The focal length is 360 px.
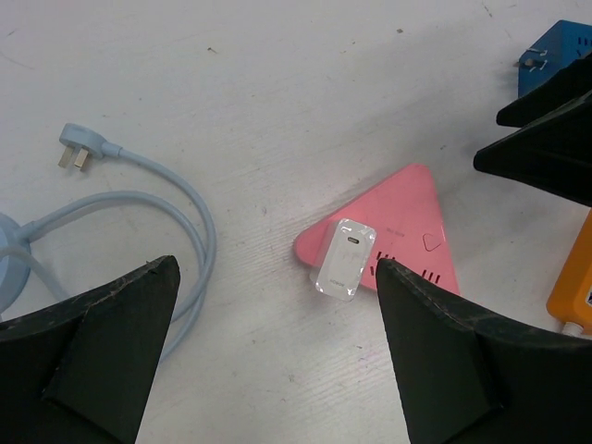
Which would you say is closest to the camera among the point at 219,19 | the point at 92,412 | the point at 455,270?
the point at 92,412

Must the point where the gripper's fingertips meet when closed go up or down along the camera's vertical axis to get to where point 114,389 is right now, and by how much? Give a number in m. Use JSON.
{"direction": "down", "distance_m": 0.028}

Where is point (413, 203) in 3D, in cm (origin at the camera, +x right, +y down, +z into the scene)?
(10.6, -1.8, 31.0)

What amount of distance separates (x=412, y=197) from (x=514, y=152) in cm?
9.0

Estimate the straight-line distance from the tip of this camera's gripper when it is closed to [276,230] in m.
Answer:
0.19

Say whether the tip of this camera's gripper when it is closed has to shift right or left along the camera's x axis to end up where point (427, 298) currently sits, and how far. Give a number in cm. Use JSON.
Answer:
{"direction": "right", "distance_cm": 4.3}

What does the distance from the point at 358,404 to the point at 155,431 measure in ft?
0.57

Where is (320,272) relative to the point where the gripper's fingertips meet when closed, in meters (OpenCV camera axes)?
(0.027, 0.016, 0.103)

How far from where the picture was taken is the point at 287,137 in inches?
14.20

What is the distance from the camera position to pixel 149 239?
330 mm

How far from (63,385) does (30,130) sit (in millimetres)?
352

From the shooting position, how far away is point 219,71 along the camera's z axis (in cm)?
36.9

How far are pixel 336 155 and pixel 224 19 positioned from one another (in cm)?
18.9

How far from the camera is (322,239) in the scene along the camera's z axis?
308 mm

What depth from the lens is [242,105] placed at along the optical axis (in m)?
0.36

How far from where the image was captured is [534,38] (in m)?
0.41

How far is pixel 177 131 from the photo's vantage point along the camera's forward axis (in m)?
0.35

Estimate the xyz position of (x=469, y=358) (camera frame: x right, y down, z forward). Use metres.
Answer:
(0.036, 0.026, 0.071)

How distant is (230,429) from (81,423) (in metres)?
0.25

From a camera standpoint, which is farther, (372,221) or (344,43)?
(344,43)

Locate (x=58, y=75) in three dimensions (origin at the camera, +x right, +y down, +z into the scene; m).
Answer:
(-0.227, -0.148, 0.354)

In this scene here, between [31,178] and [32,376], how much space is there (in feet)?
1.09

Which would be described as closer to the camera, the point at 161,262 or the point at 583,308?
the point at 161,262

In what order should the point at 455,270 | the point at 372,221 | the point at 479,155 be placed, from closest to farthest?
the point at 479,155 < the point at 372,221 < the point at 455,270

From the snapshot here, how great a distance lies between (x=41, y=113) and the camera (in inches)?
13.58

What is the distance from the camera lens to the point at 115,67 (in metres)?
0.36

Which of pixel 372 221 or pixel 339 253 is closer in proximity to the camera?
pixel 339 253
